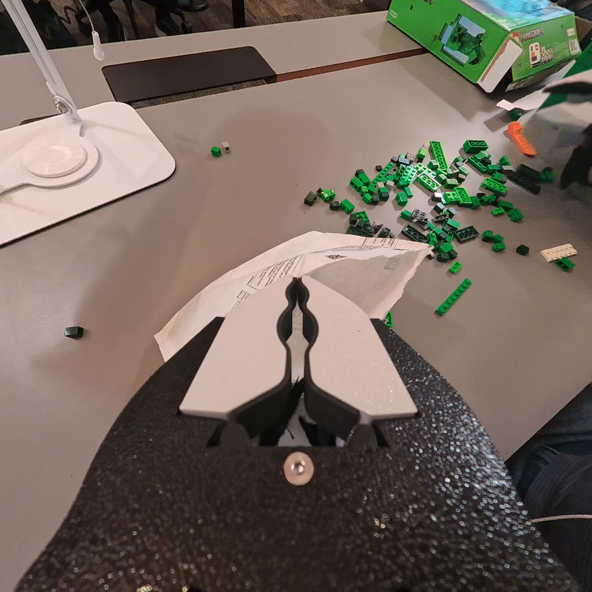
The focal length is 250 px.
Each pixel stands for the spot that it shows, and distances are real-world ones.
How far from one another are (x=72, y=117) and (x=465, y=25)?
0.66m

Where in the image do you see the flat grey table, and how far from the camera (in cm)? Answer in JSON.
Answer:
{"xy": [224, 224], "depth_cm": 29.2}

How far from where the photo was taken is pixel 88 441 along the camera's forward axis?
196 mm

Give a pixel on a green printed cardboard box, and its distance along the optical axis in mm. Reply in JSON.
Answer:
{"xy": [480, 41], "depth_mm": 441}

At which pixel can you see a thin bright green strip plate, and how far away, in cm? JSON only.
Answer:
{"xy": [453, 297], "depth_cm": 27.8}

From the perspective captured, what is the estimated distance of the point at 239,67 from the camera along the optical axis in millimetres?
421

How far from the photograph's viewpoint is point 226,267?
0.886 feet

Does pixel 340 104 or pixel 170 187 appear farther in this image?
pixel 340 104

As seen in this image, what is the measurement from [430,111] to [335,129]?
18.8cm

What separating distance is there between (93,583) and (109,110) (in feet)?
1.57

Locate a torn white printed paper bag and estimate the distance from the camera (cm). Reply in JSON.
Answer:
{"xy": [336, 269], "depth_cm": 14.3}

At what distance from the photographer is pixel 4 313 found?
22.6 centimetres

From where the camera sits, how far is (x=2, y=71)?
35.3 centimetres

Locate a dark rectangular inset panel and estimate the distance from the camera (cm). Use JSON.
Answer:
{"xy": [186, 72], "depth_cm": 39.9}

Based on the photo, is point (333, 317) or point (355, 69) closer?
point (333, 317)

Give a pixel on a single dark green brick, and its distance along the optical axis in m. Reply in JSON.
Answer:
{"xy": [73, 331], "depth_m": 0.219}

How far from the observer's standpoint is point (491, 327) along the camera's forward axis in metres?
0.28

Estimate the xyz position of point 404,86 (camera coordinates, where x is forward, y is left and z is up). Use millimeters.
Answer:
(452, -198, 380)

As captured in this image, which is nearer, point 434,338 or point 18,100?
point 434,338

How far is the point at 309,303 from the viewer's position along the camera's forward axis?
0.338ft

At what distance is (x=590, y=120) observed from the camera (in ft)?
0.94

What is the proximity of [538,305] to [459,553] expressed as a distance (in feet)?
1.19

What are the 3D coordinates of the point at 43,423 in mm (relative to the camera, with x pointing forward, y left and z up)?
(197, 200, -101)
